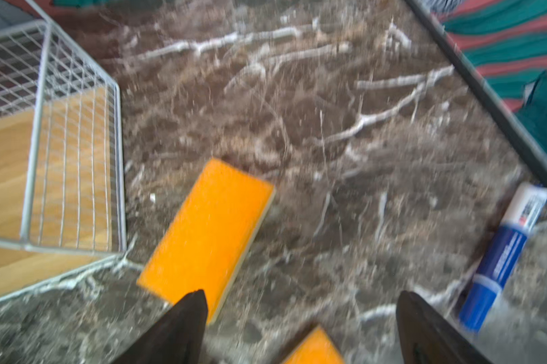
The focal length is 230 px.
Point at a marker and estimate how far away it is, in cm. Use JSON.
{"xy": [521, 213], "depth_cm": 19.1}
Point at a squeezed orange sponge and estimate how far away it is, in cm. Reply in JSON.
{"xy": [195, 261], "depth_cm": 18.8}
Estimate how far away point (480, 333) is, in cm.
17.7
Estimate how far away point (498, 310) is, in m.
0.18
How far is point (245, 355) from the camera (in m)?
0.18
